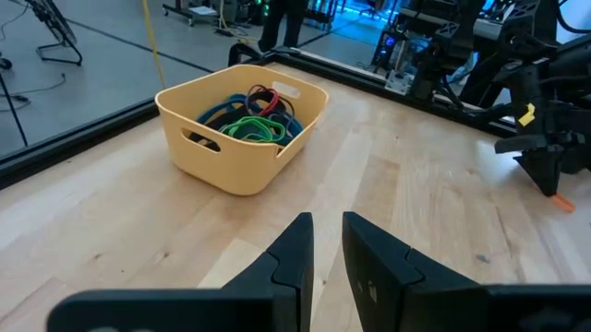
Distance of the spot at pixel <548, 195> from the lens?
=> Around 466 millimeters
Distance of the spot at pixel <261, 72> from the lens?
=> Around 443 millimeters
Distance of the spot at pixel <77, 13> from the lens?
=> Around 3349 millimeters
Distance of the spot at pixel <126, 92> from the lens?
=> Around 2171 millimeters
Distance of the spot at pixel <438, 95> from the lens?
=> Around 702 millimeters
Distance of the spot at pixel <550, 139> from the lens?
=> Around 442 millimeters
